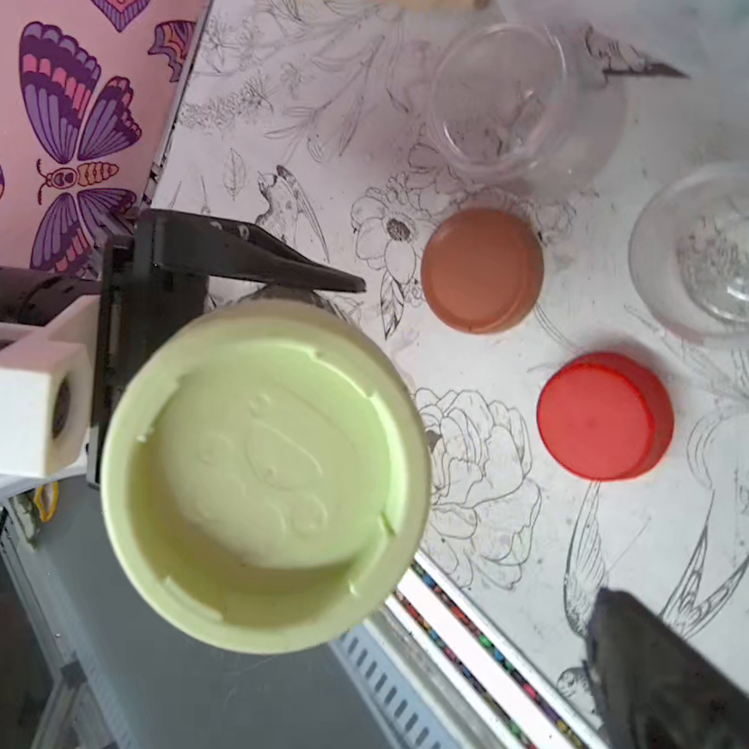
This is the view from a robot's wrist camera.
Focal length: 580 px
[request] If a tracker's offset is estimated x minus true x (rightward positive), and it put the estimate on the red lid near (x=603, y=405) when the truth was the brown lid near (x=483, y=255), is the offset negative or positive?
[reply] Positive.
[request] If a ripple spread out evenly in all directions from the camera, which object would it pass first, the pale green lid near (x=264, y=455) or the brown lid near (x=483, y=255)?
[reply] The pale green lid.
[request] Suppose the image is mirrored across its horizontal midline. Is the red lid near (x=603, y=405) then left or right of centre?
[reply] Right.
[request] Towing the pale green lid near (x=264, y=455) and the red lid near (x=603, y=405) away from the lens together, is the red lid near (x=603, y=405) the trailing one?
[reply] No.
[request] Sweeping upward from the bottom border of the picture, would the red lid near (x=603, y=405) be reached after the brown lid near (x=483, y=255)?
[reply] No.
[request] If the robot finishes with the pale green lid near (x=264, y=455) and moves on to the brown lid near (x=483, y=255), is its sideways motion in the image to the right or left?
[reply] Right.
